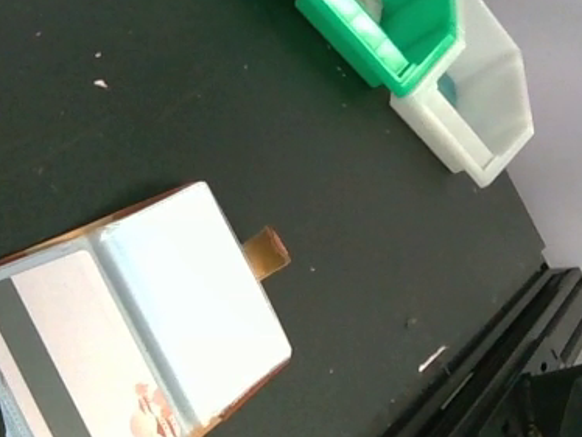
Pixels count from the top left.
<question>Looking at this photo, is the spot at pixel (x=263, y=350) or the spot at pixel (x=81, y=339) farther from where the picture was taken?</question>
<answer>spot at pixel (x=263, y=350)</answer>
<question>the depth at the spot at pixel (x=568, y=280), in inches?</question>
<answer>26.9</answer>
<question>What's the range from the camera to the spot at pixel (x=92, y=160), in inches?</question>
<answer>11.1</answer>
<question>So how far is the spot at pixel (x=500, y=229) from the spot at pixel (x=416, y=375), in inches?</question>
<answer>10.0</answer>
